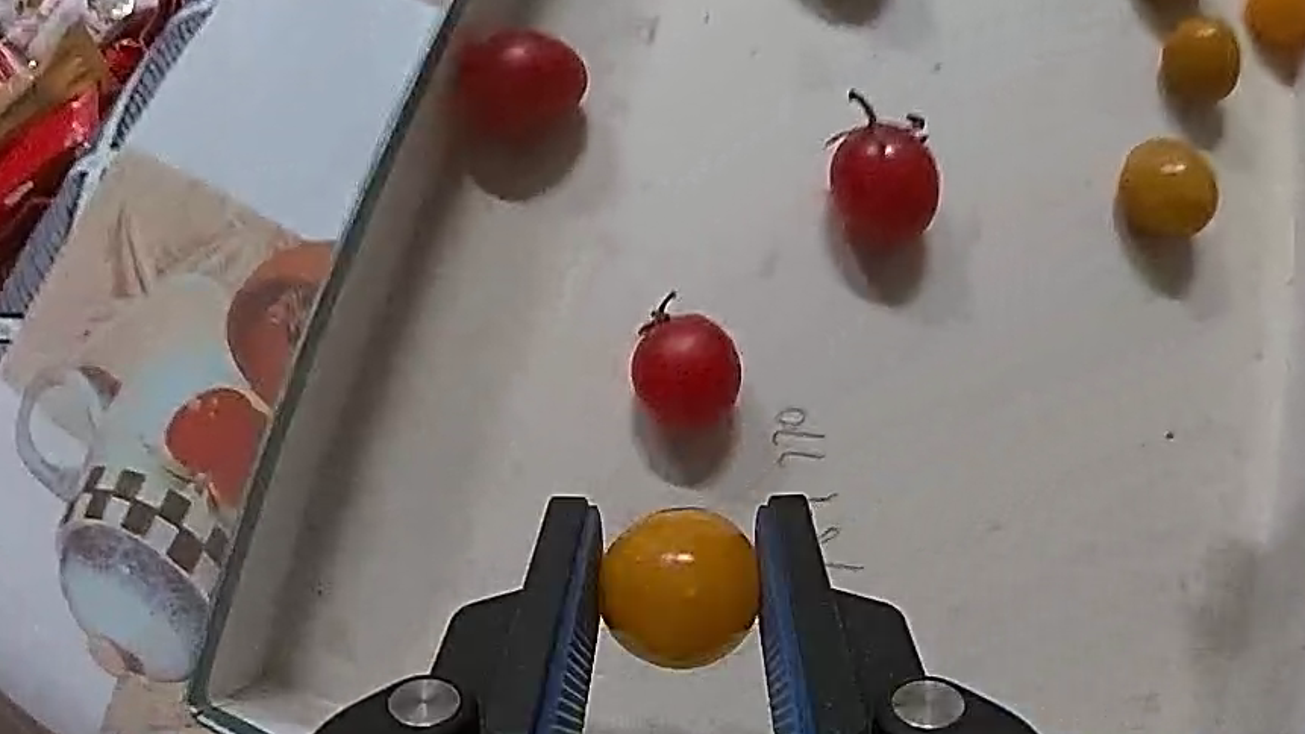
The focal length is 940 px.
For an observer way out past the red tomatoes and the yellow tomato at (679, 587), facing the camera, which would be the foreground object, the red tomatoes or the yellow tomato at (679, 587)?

The red tomatoes

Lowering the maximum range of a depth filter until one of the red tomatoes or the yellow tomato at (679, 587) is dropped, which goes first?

The red tomatoes

